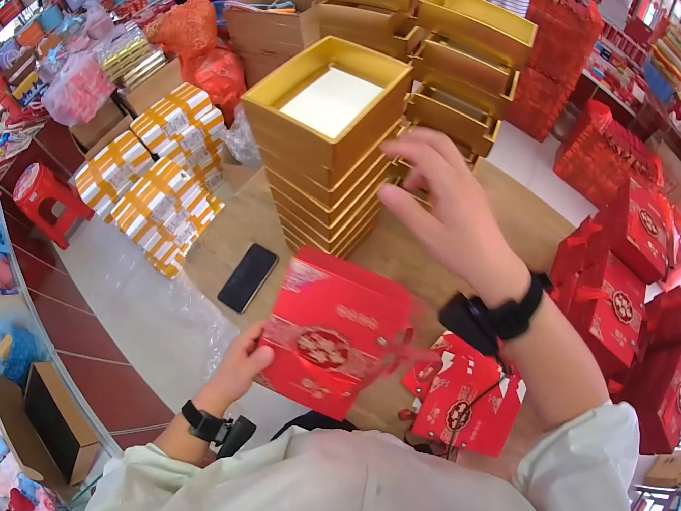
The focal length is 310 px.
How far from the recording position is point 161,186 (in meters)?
1.12

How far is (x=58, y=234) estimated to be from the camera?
4.986 ft

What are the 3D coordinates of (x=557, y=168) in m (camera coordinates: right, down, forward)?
(1.453, -0.574, 1.653)

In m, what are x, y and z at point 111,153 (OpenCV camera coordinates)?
(-1.012, -0.471, 1.072)

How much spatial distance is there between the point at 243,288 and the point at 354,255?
265 millimetres

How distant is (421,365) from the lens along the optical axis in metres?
0.62

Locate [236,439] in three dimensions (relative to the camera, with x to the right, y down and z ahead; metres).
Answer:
(-0.133, 0.244, 0.346)

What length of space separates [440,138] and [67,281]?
2.27m

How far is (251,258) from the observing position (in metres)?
0.70

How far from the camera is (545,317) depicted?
0.691 ft

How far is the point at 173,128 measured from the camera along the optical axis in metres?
1.18

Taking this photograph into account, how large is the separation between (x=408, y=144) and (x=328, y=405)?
304mm

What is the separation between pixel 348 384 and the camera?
1.128ft

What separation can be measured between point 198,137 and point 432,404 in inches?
56.67

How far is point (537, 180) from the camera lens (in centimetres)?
166.2

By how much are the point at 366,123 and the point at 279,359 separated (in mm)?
275

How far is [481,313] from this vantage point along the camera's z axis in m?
0.25

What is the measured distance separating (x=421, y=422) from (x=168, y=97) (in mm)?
1607
